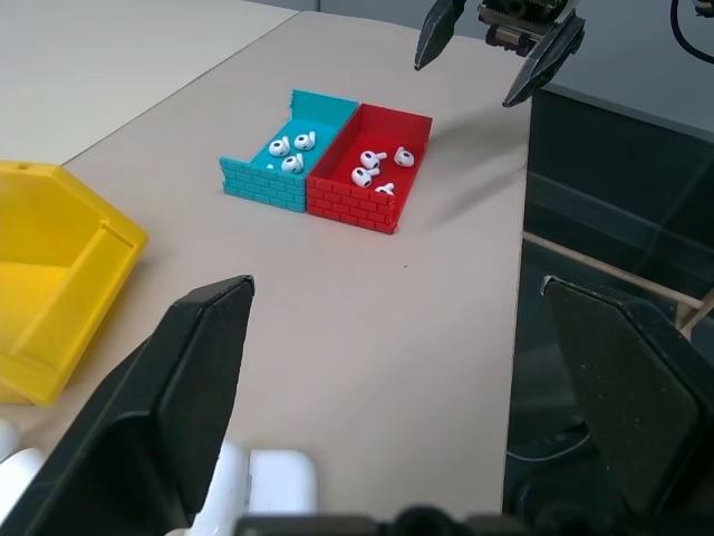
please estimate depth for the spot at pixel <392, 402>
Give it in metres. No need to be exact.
0.23 metres.
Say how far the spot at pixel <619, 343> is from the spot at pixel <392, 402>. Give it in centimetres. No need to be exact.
17 centimetres.
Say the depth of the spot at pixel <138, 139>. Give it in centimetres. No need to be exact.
40 centimetres.
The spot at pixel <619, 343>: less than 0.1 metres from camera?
Yes.
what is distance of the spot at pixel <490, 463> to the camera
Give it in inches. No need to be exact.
8 inches.
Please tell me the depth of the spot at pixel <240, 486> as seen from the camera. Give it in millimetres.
175 millimetres.
